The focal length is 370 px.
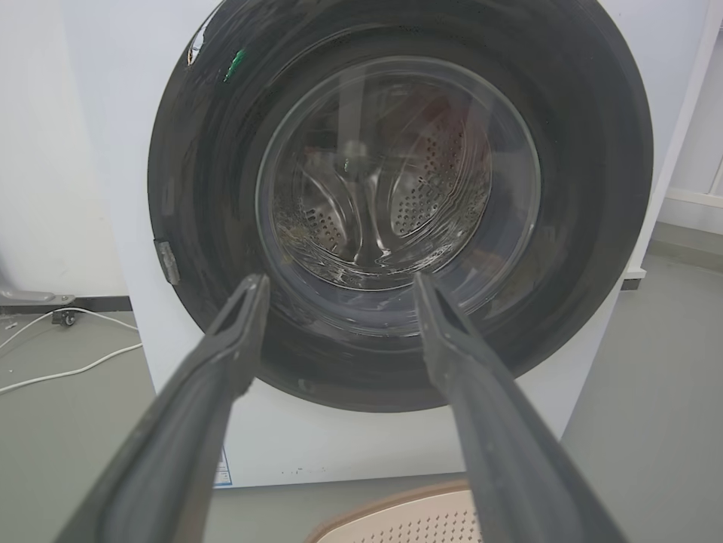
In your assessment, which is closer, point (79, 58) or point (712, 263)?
point (79, 58)

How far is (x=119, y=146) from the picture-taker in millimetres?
343

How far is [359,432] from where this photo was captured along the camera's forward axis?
552 millimetres

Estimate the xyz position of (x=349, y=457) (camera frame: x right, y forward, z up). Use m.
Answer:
(-0.020, 0.575, -0.286)

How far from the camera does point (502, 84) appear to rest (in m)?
0.334

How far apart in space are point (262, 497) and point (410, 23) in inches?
26.62

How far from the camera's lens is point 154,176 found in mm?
334

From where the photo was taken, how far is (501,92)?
0.340 metres

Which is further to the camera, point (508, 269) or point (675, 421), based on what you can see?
point (675, 421)

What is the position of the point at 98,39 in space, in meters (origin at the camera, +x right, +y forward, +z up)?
(-0.233, 0.304, 0.205)

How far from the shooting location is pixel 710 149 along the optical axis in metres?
1.400

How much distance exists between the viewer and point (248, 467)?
0.564 meters

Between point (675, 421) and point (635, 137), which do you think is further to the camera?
point (675, 421)

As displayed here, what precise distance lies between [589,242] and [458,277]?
15.2 centimetres

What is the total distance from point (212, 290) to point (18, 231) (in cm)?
91.8

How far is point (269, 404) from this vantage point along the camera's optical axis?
507 millimetres

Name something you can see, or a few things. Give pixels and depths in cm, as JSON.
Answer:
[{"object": "closed washing machine door", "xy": [400, 204], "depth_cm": 44.7}]

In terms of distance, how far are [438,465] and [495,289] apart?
1.114ft
